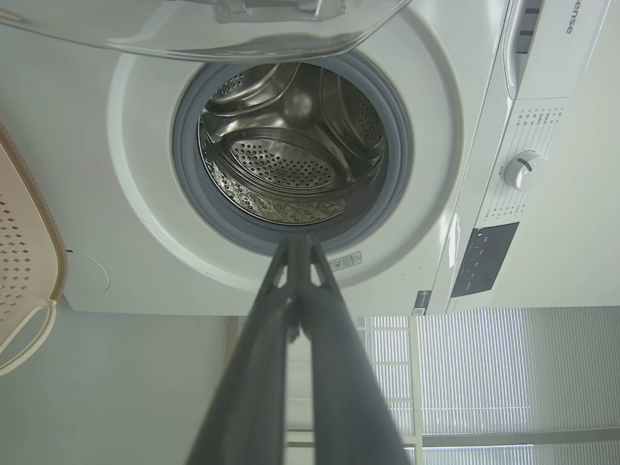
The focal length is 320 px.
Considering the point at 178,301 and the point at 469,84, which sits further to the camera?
the point at 178,301

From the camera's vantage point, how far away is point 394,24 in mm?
359

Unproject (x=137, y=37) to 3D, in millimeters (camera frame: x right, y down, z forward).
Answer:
(-203, -230, 361)

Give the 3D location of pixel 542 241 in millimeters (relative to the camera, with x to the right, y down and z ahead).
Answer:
(409, 17, 548)

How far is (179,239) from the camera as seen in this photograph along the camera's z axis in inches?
21.21

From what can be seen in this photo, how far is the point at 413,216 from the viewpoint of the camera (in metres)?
0.50

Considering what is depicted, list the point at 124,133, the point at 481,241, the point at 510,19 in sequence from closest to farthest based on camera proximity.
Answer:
the point at 510,19, the point at 124,133, the point at 481,241

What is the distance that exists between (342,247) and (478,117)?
10.89 inches

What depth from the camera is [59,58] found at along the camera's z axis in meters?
0.37

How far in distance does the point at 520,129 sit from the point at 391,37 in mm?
216

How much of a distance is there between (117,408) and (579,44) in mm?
1176

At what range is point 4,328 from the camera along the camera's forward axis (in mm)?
399

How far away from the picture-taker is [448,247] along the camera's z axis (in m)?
0.52

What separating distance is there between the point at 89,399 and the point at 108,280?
0.36 m

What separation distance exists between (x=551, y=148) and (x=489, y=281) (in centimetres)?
25.7

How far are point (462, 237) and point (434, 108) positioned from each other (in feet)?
0.71

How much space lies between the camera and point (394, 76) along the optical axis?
39.1cm

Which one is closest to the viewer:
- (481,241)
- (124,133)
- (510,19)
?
(510,19)

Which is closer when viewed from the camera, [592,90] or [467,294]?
[592,90]

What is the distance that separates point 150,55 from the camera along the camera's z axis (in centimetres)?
38.0

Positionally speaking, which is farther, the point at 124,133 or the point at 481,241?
the point at 481,241

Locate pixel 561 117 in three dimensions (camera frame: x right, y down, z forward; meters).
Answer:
(0.341, -0.156, 0.412)

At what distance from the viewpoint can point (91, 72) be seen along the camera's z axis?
0.38 m
